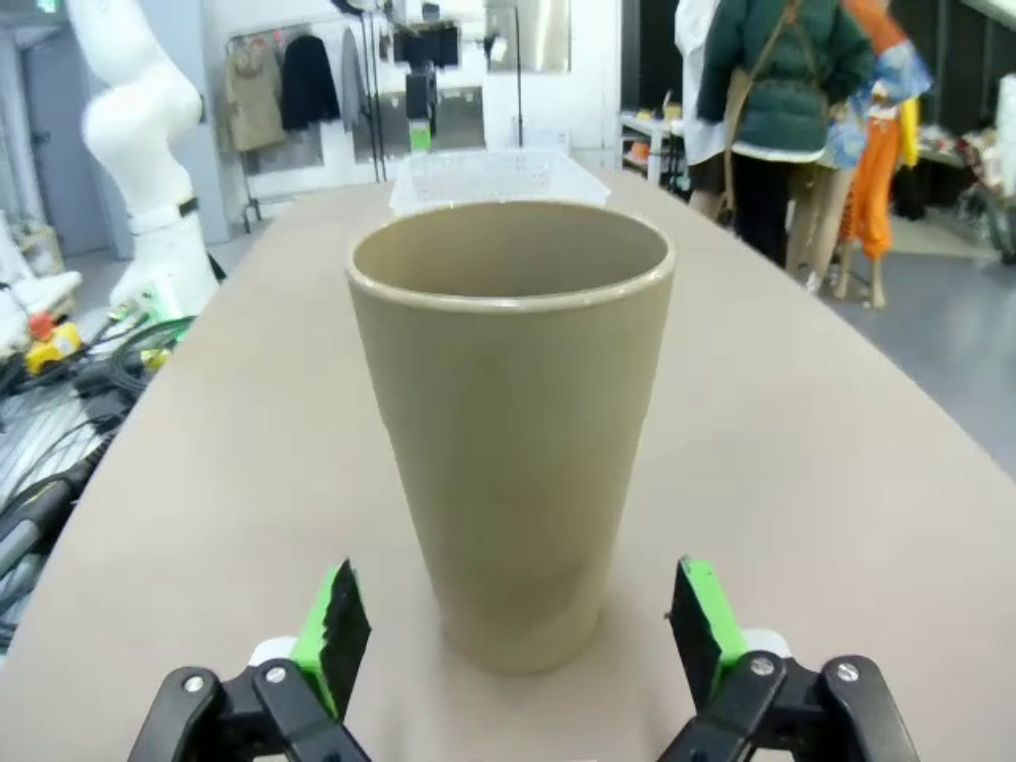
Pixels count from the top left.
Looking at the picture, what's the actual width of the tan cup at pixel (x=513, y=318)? 7.4 cm
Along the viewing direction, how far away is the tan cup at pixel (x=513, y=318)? 11.8 cm
